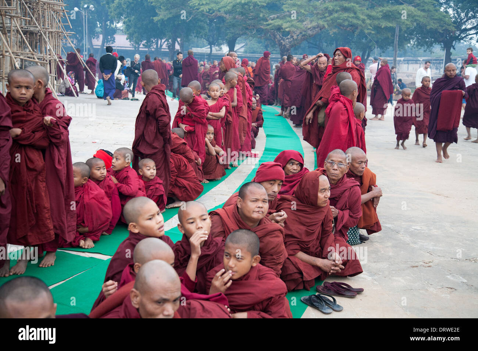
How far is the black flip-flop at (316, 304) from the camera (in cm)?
361.1
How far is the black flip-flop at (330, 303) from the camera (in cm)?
363.1
